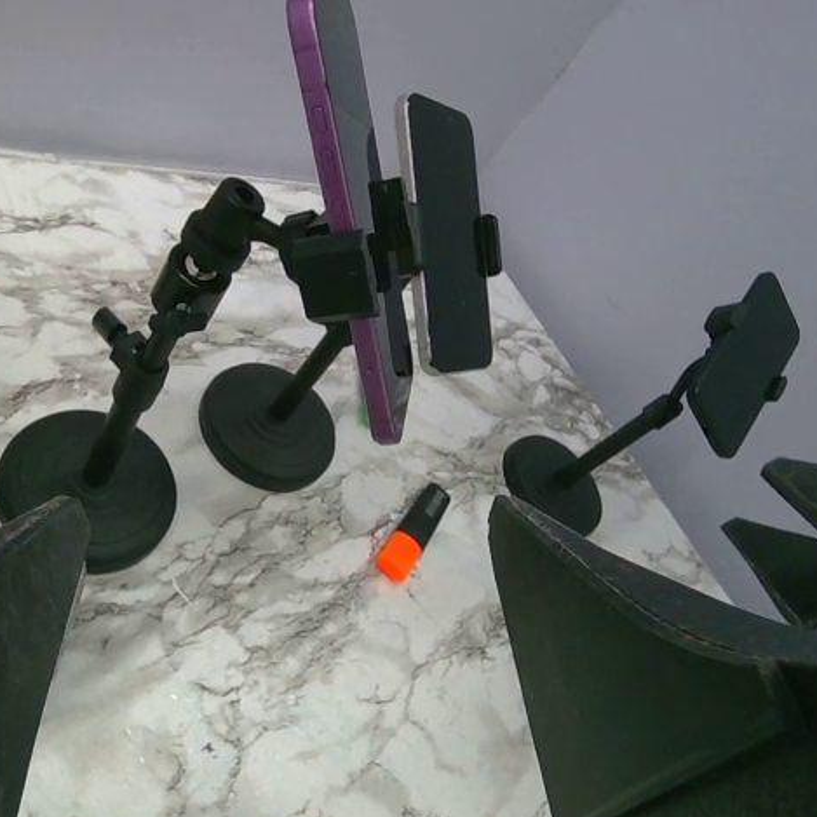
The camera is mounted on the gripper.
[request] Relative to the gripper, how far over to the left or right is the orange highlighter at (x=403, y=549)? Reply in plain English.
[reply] Taken left-right from the claw, the orange highlighter at (x=403, y=549) is located 72 millimeters to the right.
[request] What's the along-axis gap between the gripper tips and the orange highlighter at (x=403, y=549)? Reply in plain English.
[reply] The approach-axis offset between the TCP and the orange highlighter at (x=403, y=549) is 180 millimeters.
